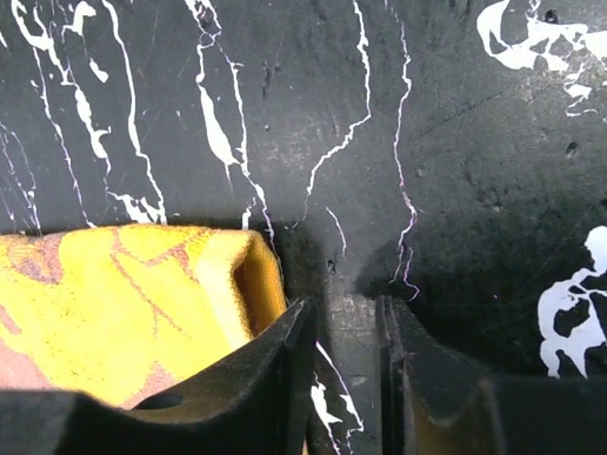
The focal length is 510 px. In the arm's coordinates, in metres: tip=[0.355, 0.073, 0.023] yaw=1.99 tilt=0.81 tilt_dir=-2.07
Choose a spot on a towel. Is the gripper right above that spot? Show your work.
Towel: at (99, 310)
Where the gripper would land: (363, 296)
Gap right in the image ≈ -0.133 m
Gap up in the image ≈ -0.030 m
Image right, in the arm's axes = (cos(yaw), sin(yaw)) = (cos(1.99), sin(1.99)) = (-0.407, 0.913)
Image up, in the arm's axes = (-sin(yaw), cos(yaw)) = (-0.913, -0.407)
Move = gap right * image right + gap up * image up = -0.133 * (-0.407, 0.913) + (-0.030) * (-0.913, -0.407) = (0.082, -0.109) m
Goal = tip + move = (0.355, 0.073) + (0.082, -0.109) = (0.437, -0.036) m
Length of the move = sqrt(0.082^2 + (-0.109)^2) = 0.136 m
Lined up (within 0.02 m)? 0.136 >= 0.02, so no
